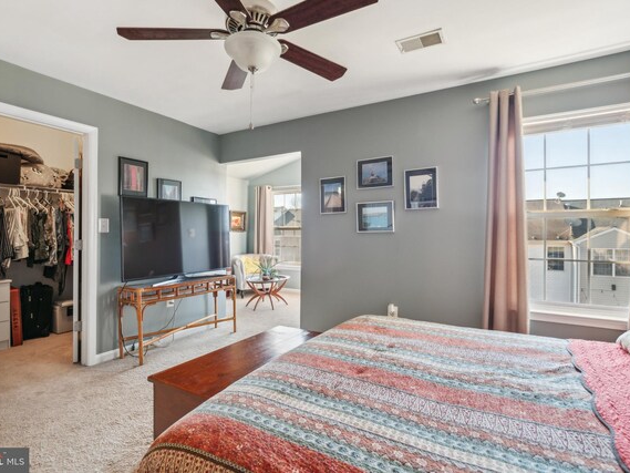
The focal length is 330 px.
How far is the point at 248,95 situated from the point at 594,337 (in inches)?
134

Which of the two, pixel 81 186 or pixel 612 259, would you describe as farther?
pixel 81 186

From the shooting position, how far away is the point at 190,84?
2.81 metres

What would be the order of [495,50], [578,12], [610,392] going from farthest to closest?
[495,50] → [578,12] → [610,392]

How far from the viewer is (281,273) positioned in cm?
694

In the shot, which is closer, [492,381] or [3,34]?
[492,381]

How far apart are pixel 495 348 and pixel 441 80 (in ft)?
7.23

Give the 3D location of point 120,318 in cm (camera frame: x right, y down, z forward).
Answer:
(-184, 77, 306)

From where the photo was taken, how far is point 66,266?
13.6 ft

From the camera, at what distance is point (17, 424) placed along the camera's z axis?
78.8 inches

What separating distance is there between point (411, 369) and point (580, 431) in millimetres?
543

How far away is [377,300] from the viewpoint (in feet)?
10.6

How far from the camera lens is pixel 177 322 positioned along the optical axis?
3753 millimetres

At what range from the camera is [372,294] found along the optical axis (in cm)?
326

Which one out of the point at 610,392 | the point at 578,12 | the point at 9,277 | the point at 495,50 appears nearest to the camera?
the point at 610,392

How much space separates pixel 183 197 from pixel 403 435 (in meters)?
3.55

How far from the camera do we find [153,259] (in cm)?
321

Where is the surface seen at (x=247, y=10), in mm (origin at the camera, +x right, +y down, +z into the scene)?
(-302, -1004, 1461)

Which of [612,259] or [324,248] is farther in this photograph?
[324,248]

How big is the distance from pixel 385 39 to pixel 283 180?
4992mm

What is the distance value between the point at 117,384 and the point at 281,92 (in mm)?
2810

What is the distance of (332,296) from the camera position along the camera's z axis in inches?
137

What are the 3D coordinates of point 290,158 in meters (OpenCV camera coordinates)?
(-0.50, -1.57, 6.69)
